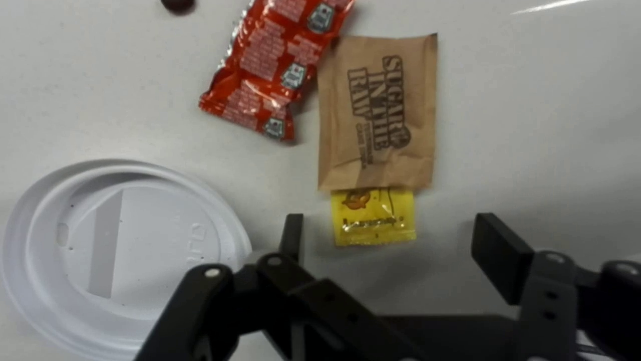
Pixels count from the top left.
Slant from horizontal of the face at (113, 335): 50°
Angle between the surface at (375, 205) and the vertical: 80°
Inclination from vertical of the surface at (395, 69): 78°
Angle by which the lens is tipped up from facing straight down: 19°
